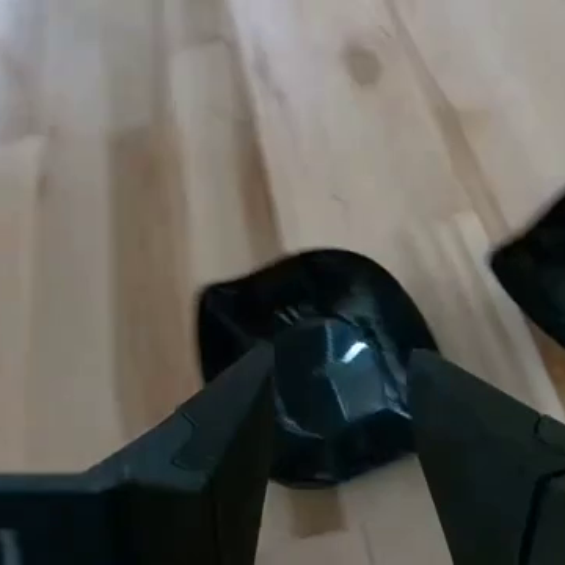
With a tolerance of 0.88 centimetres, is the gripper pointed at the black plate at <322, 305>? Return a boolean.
False
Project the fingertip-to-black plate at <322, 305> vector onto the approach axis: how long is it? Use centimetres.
9.1
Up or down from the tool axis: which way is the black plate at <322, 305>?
down
